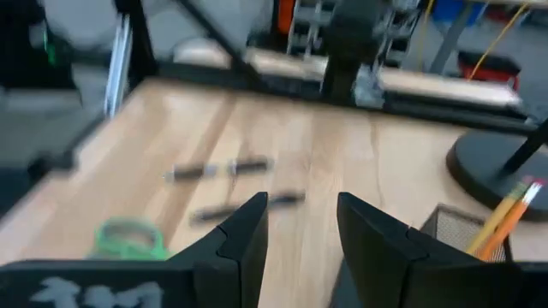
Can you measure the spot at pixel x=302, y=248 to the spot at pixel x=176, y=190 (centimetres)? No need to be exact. 17cm
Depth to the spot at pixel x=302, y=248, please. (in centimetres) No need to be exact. 30cm
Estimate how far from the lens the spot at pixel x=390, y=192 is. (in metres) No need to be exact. 0.37m
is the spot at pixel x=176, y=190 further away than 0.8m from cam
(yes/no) No
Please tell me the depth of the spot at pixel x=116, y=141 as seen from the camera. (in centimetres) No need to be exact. 40cm
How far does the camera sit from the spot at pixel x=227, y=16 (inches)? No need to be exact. 121in
